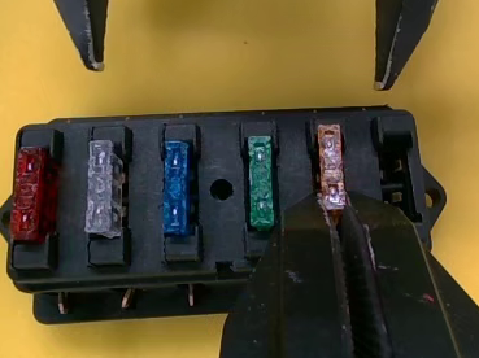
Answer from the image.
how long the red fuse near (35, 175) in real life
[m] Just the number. 0.020
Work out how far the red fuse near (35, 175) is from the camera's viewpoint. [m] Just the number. 0.104
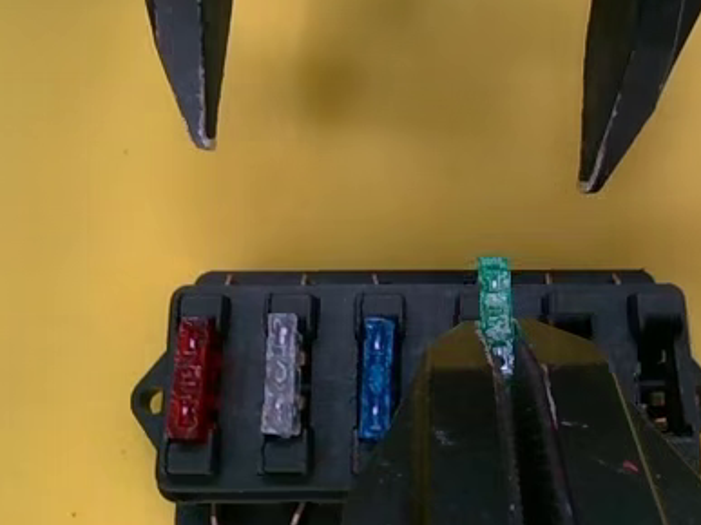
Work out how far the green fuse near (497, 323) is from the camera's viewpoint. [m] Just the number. 0.096
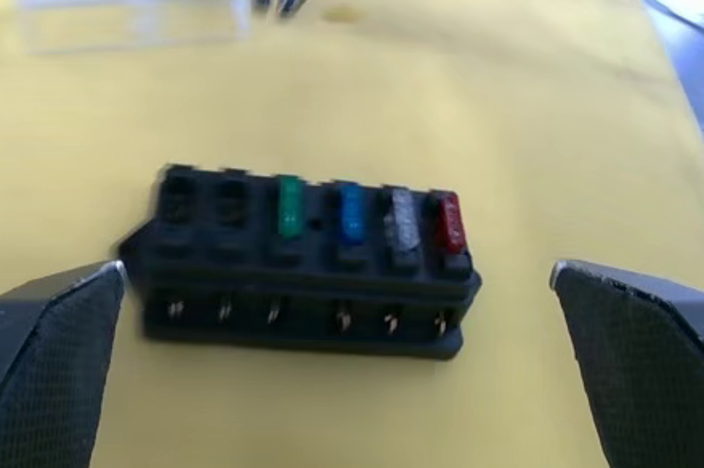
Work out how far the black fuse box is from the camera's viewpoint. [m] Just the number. 0.169
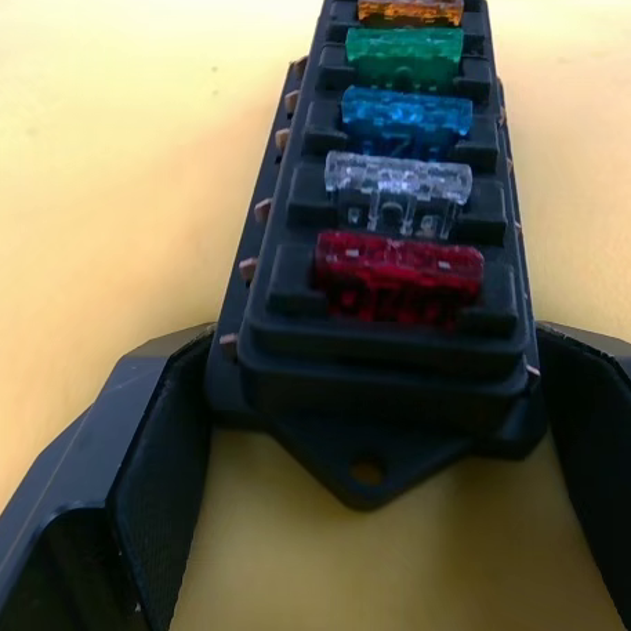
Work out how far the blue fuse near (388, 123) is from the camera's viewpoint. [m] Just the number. 0.096
